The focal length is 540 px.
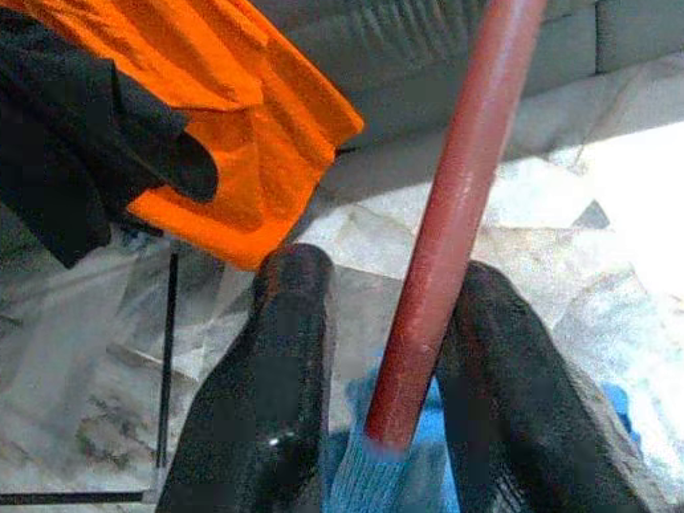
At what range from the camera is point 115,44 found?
0.662m

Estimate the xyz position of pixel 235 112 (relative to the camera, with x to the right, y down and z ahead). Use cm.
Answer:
(-14.9, -20.2, 75.0)

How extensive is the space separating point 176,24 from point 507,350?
0.707 metres

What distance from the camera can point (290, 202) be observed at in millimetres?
902

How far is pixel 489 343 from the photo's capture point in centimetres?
6.9

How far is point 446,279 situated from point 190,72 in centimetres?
71.2

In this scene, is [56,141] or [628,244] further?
[628,244]

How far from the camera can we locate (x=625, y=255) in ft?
2.657

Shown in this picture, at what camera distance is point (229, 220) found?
2.887ft

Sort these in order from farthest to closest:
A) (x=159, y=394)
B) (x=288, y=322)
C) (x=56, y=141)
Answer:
(x=159, y=394) → (x=56, y=141) → (x=288, y=322)

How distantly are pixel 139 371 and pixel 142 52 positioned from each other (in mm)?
679

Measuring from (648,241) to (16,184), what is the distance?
83.4cm

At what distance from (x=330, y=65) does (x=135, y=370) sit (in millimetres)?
730

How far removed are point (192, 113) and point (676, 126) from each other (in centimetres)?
76.2

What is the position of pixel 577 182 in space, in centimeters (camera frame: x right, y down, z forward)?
(39.5, -12.5, 89.7)

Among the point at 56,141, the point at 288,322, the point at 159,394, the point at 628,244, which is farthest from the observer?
the point at 159,394

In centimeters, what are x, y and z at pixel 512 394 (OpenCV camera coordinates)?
(2.0, 1.6, 6.2)

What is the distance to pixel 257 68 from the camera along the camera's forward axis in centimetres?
73.5

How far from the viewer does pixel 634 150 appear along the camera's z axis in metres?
0.878

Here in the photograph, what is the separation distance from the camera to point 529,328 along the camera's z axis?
0.229 ft

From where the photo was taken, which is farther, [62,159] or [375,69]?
[375,69]

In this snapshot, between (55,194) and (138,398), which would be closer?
(55,194)

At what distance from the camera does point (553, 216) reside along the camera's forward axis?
887 mm
